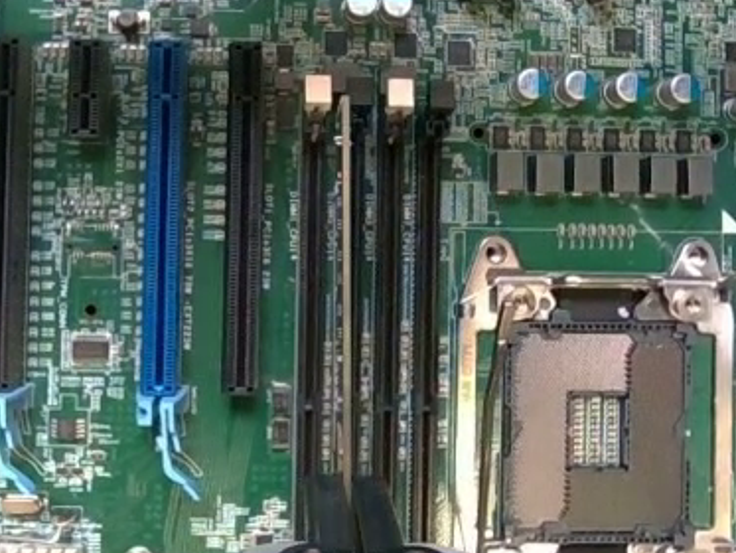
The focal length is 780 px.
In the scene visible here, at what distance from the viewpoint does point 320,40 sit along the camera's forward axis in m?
0.20

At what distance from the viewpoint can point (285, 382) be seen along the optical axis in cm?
20.8

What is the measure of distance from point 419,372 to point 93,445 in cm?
8.8

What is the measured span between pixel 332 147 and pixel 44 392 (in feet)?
0.33

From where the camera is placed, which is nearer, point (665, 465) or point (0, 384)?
point (0, 384)

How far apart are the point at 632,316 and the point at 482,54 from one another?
0.08m

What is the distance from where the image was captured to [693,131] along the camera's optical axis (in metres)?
0.22

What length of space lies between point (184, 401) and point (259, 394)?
0.78 inches

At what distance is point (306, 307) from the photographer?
206 mm

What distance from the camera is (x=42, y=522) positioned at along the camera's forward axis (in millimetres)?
200

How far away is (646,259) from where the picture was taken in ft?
0.72

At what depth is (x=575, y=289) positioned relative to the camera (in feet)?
0.71

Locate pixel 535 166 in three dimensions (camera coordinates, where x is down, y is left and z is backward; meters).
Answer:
(-0.029, -0.044, -0.210)

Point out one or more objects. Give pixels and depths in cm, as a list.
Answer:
- ram (346, 299): 20.5 cm
- open CPU socket (602, 417): 21.9 cm

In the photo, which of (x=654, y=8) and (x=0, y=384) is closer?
(x=0, y=384)

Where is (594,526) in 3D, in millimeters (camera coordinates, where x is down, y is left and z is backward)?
(66, -60, -219)

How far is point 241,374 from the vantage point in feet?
0.66
